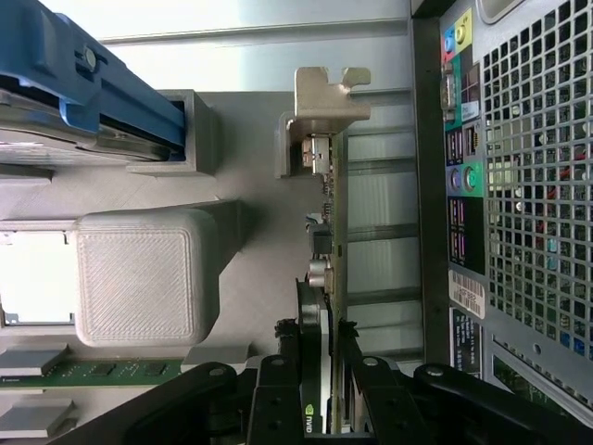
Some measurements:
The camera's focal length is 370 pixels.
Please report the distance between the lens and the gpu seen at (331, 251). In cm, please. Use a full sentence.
The depth of the gpu seen at (331, 251) is 14.4 cm.
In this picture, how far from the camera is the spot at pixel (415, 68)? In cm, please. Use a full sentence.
In this image, the depth of the spot at pixel (415, 68) is roughly 19.6 cm.
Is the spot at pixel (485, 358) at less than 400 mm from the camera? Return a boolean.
true
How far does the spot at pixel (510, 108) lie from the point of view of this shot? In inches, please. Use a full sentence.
The estimated depth of the spot at pixel (510, 108) from the camera is 5.6 in.
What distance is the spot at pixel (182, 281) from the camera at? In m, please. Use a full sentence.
In this image, the depth of the spot at pixel (182, 281) is roughly 0.074 m.
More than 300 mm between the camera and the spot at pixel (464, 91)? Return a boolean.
false
